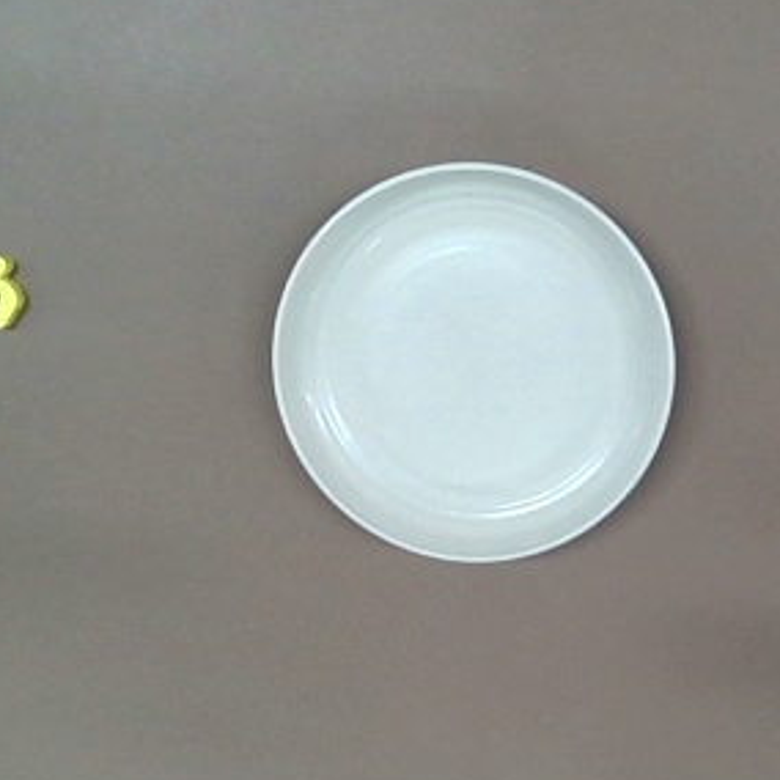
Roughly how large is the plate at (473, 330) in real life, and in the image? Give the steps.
Physical size ≈ 19.9 cm
Edges: (276, 363), (674, 363)
Size in pixels = 674 - 276 = 398 px
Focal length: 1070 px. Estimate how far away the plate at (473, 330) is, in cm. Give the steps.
Depth = focal length * physical size / size in pixels = 1070 * 19.9 / 398 = 53.5 cm
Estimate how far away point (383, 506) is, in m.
0.56
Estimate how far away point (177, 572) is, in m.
0.59
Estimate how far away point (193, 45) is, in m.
0.51
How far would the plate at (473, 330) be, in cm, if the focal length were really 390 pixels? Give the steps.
Depth = focal length * physical size / size in pixels = 390 * 19.9 / 398 = 19.5 cm
